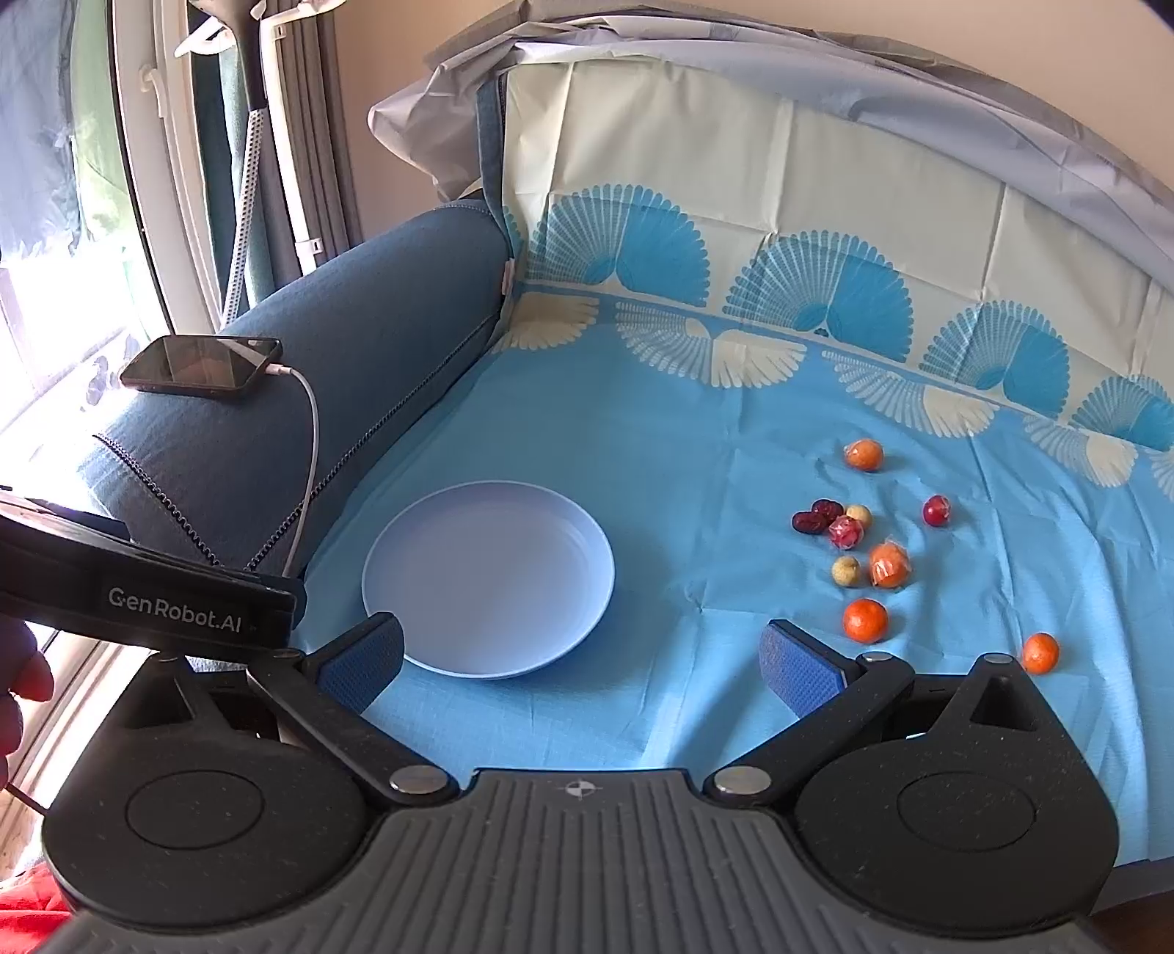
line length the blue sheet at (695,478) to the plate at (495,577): 225 millimeters.
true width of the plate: 201 millimeters.
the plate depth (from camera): 442 millimeters.
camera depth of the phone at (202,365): 386 millimeters.
